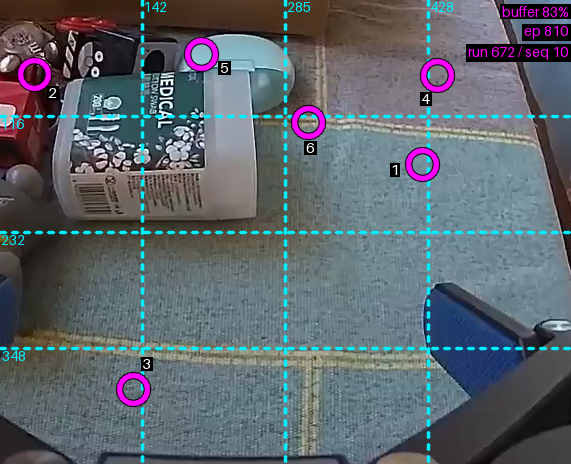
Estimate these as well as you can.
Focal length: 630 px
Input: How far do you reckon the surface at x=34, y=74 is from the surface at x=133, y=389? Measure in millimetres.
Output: About 143 mm, straight-line.
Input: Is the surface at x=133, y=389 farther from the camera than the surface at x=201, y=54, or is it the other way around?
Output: That's the surface at x=201, y=54.
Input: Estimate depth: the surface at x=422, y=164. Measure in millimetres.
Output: About 310 mm from the camera.
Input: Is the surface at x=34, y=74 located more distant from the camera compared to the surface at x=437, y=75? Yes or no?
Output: no
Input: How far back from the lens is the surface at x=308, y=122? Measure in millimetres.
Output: Approximately 318 mm.
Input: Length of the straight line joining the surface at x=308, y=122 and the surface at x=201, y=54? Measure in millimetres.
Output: roughly 64 mm
